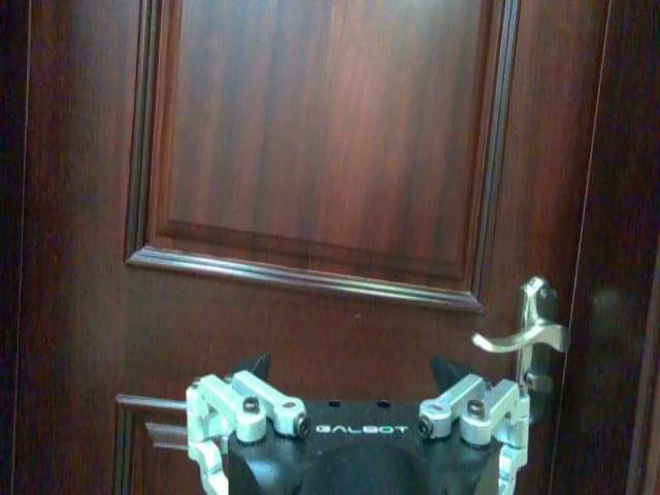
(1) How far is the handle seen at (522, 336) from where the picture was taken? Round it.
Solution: 0.38 meters.
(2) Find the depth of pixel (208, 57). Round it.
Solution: 0.40 meters.
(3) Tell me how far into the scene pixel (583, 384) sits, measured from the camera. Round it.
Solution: 0.40 meters.
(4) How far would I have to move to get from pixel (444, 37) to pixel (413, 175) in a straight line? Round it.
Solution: 0.13 meters.
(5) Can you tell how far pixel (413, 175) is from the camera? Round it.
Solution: 0.42 meters.
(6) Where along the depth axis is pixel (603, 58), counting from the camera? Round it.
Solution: 0.41 meters.
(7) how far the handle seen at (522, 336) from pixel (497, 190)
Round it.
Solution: 0.14 meters.
